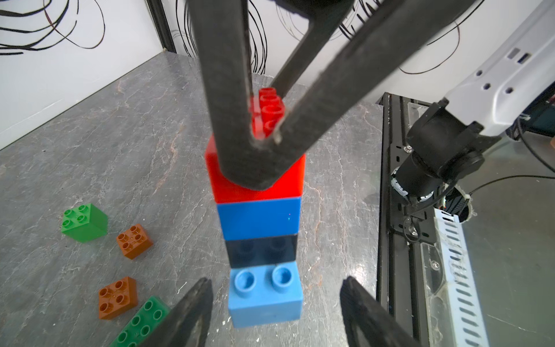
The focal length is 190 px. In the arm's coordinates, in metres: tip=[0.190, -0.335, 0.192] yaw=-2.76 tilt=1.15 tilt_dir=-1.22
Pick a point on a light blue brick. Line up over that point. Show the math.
Light blue brick: at (264, 297)
Spot straight below the gripper: (275, 285)
Offset right in the image ~ -0.006 m
Offset up in the image ~ -0.006 m
Image right, in the arm's axes = (cos(yaw), sin(yaw)) = (cos(-2.76), sin(-2.76)) = (-0.928, -0.372)
Image up, in the arm's axes = (-sin(yaw), cos(yaw)) = (0.372, -0.928)
Move = offset right * image right + offset up * image up = -0.006 * (-0.928, -0.372) + (-0.006) * (0.372, -0.928) = (0.003, 0.008) m
New position = tip + move = (0.190, -0.335) + (0.003, 0.008) = (0.193, -0.327) m
Distance to move = sqrt(0.003**2 + 0.008**2) = 0.009 m
Lined up to begin with (within 0.02 m)? 0.009 < 0.02, so yes
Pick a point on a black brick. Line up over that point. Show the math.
Black brick: at (261, 250)
Spot straight below the gripper: (275, 285)
Offset right in the image ~ -0.007 m
Offset up in the image ~ 0.008 m
Image right, in the arm's axes = (cos(yaw), sin(yaw)) = (cos(-2.76), sin(-2.76)) = (-0.928, -0.372)
Image up, in the arm's axes = (-sin(yaw), cos(yaw)) = (0.372, -0.928)
Move = offset right * image right + offset up * image up = -0.007 * (-0.928, -0.372) + 0.008 * (0.372, -0.928) = (0.009, -0.005) m
New position = tip + move = (0.190, -0.335) + (0.009, -0.005) = (0.199, -0.340) m
Distance to move = sqrt(0.009**2 + (-0.005)**2) = 0.010 m
Lined up to begin with (within 0.02 m)? 0.010 < 0.02, so yes
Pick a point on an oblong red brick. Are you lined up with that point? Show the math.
Oblong red brick: at (289, 183)
Spot straight below the gripper: (275, 285)
Offset right in the image ~ 0.002 m
Offset up in the image ~ 0.019 m
Image right, in the arm's axes = (cos(yaw), sin(yaw)) = (cos(-2.76), sin(-2.76)) = (-0.928, -0.372)
Image up, in the arm's axes = (-sin(yaw), cos(yaw)) = (0.372, -0.928)
Move = offset right * image right + offset up * image up = 0.002 * (-0.928, -0.372) + 0.019 * (0.372, -0.928) = (0.005, -0.018) m
New position = tip + move = (0.190, -0.335) + (0.005, -0.018) = (0.195, -0.353) m
Distance to move = sqrt(0.005**2 + (-0.018)**2) = 0.019 m
Lined up (within 0.02 m)? 0.019 < 0.02, so yes
